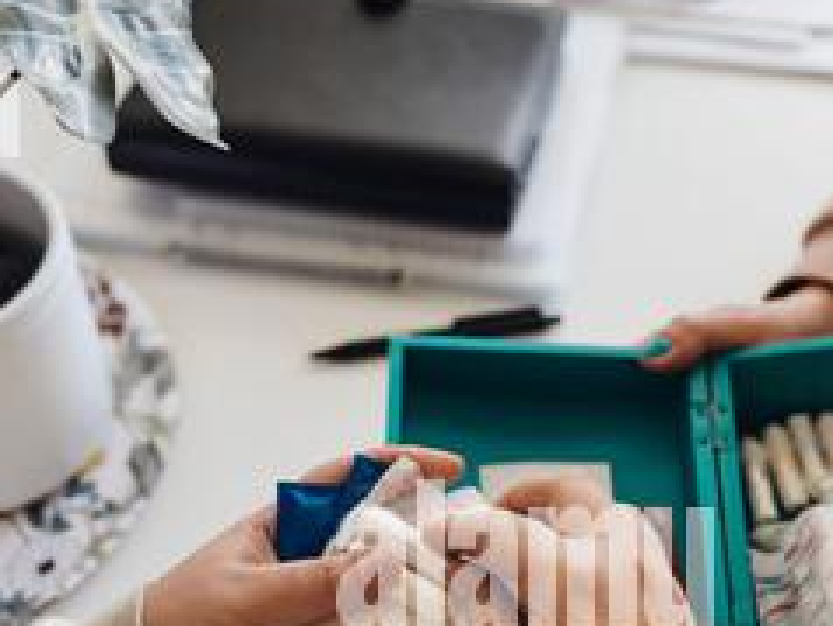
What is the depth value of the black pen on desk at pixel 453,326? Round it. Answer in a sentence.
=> It's 4 feet away.
